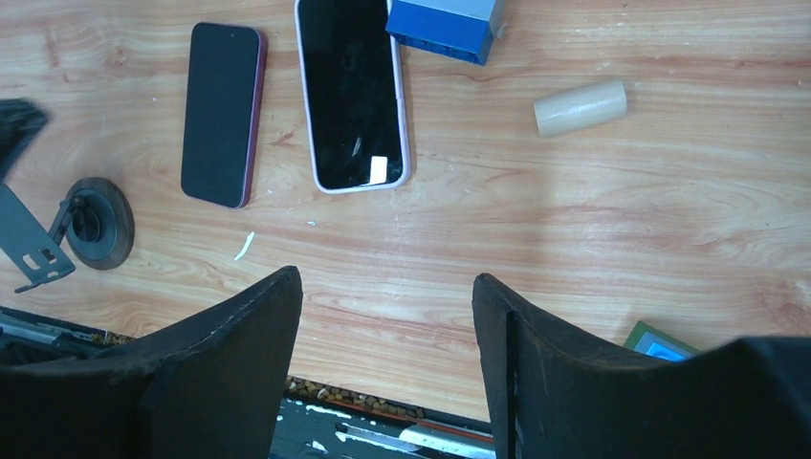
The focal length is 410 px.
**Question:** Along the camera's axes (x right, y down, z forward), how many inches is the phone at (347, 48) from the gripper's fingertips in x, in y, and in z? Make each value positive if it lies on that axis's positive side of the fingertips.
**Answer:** -1.3, -5.8, 5.7

